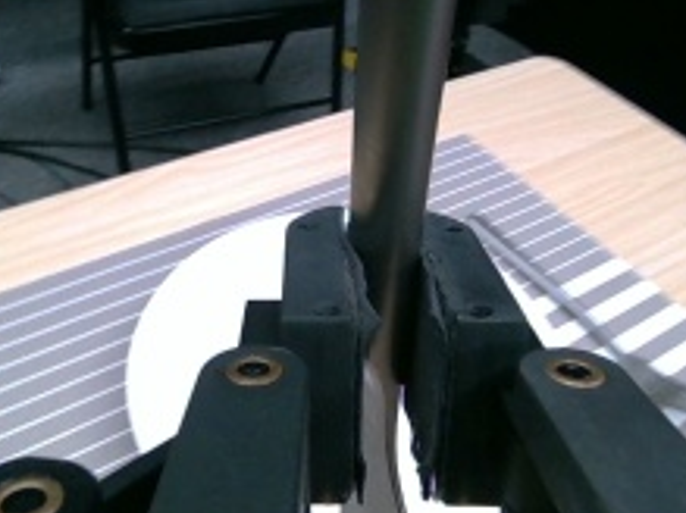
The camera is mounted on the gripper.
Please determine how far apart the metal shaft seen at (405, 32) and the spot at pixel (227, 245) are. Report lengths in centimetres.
roughly 30.4 cm
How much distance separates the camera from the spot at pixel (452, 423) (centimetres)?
Looks like 8.2 cm.
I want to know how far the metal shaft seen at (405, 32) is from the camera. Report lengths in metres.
The depth is 0.075 m.
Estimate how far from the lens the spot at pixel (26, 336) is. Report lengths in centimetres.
Somewhere near 35.3 cm.
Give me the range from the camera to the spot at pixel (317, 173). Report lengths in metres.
It's about 0.477 m away.
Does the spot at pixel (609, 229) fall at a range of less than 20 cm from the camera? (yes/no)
No
